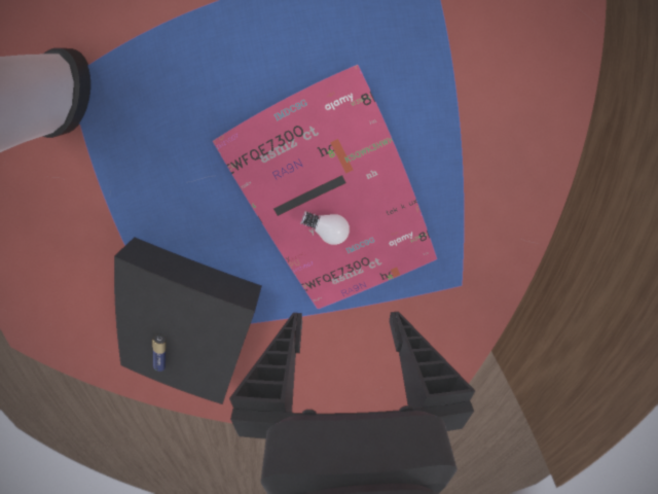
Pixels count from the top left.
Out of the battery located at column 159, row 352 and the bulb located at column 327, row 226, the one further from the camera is the battery.
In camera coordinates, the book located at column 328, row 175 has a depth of 9.1 in.
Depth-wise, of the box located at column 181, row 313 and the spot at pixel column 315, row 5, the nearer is the spot at pixel column 315, row 5.
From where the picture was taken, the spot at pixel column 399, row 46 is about 7.7 in away.
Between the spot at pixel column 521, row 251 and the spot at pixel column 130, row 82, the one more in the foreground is the spot at pixel column 130, row 82.
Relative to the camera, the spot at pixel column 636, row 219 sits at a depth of 12.5 in.
